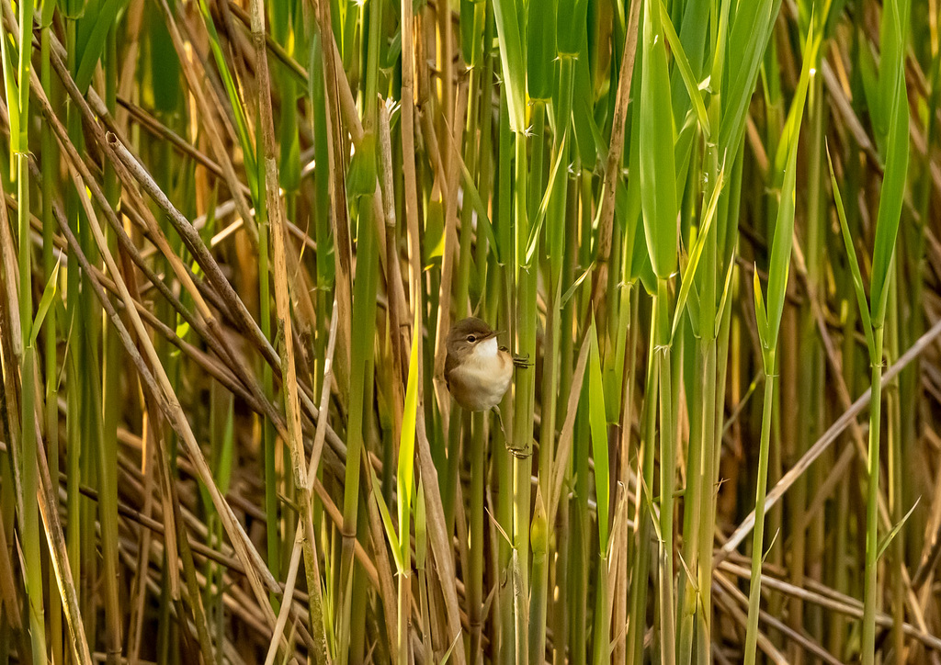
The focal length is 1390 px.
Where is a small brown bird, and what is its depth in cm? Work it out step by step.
Position in the image: (478, 365)
Endpoints: (468, 317), (486, 410)
Size in the image = sqrt((486 - 468)^2 + (410 - 317)^2) = 95 px
Actual size: about 7.0 cm
Depth = focal length * actual size / size in the image = 1390 * 7.0 / 95 = 102.4 cm
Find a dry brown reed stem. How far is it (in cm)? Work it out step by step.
Position in the image: (130, 347)
Endpoints: (7, 4), (271, 620)
Size in the image = sqrt((271 - 7)^2 + (620 - 4)^2) = 670 px
Actual size: about 46.8 cm
Depth = focal length * actual size / size in the image = 1390 * 46.8 / 670 = 97.1 cm
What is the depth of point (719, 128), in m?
0.91
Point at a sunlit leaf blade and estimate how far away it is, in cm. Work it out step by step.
Position in the image: (407, 440)
Endpoints: (402, 558), (417, 309)
Size in the image = sqrt((417 - 402)^2 + (558 - 309)^2) = 249 px
Actual size: about 16.1 cm
Depth = focal length * actual size / size in the image = 1390 * 16.1 / 249 = 89.9 cm
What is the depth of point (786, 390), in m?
1.35
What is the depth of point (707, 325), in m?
0.93
